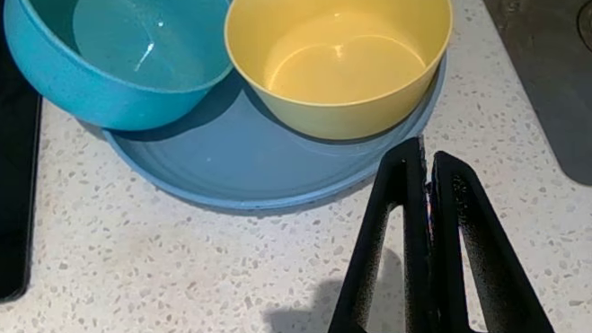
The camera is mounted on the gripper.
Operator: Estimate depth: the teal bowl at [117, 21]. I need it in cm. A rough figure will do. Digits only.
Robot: 34
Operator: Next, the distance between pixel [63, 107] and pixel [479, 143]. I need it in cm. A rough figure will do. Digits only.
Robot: 22
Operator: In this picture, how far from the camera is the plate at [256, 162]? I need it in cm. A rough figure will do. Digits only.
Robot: 32
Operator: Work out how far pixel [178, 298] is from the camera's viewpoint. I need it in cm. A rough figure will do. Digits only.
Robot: 30
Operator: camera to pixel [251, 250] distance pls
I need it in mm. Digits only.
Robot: 304
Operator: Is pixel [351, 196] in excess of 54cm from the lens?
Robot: no
